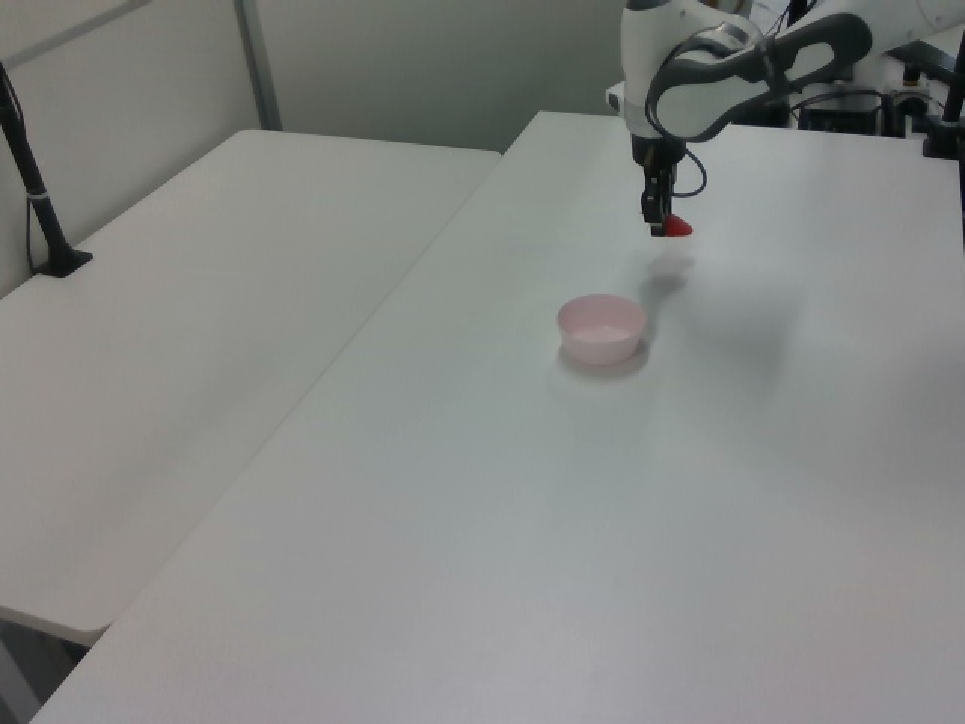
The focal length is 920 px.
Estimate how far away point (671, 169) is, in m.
1.316
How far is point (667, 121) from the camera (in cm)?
108.9
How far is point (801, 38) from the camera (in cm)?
97.0
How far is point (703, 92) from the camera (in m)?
1.047
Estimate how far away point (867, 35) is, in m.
0.949
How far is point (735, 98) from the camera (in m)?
1.039
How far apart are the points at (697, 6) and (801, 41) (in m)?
0.187
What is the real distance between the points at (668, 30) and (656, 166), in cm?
19.9
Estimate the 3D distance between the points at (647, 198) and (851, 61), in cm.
35.8
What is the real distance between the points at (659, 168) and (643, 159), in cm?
2.6
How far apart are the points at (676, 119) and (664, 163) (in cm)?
18.5
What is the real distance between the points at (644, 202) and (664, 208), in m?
0.053
